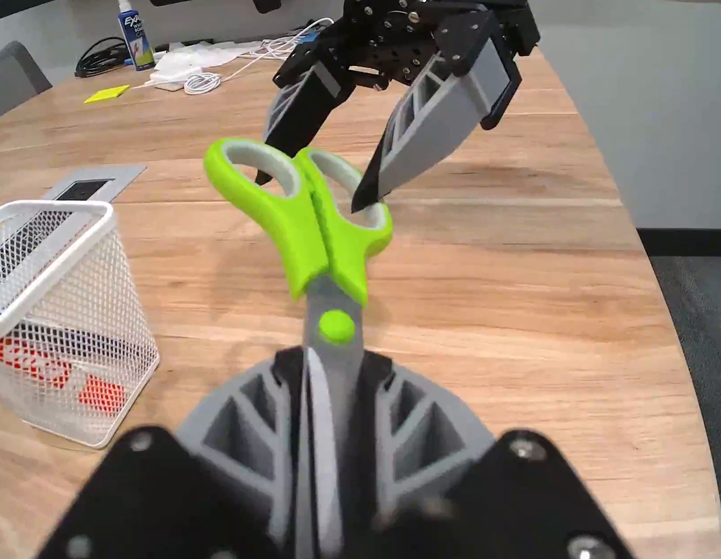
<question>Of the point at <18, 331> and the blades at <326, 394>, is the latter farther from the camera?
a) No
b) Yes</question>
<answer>a) No</answer>
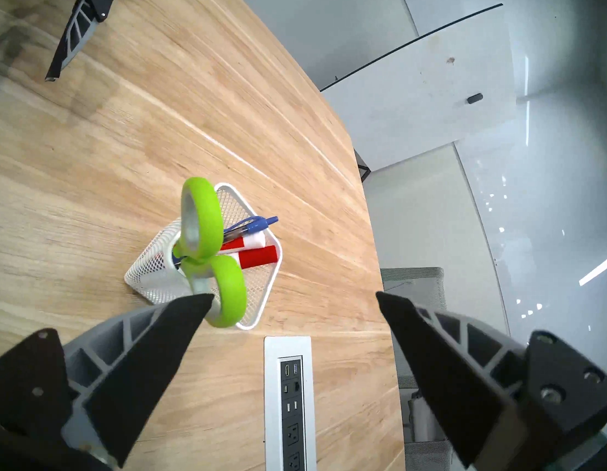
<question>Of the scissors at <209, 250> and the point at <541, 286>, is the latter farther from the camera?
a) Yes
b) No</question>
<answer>a) Yes</answer>
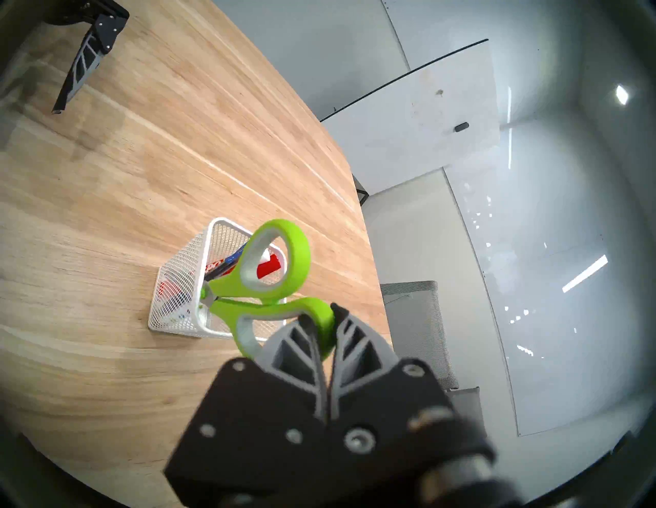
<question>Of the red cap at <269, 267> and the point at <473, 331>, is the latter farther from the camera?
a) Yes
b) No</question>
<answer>a) Yes</answer>
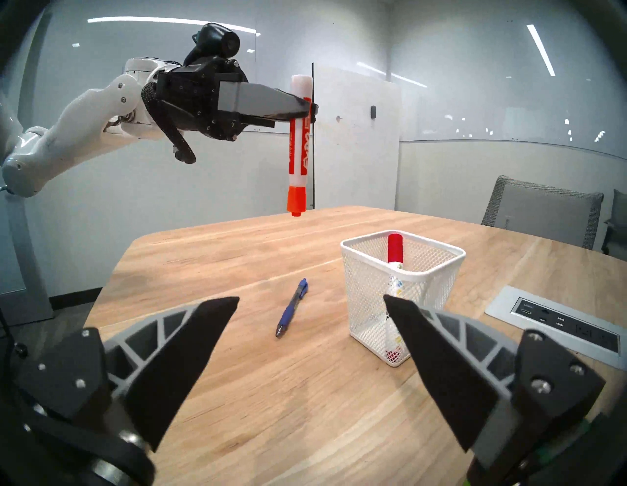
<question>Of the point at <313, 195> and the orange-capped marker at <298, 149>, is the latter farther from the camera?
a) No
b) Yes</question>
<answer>a) No</answer>
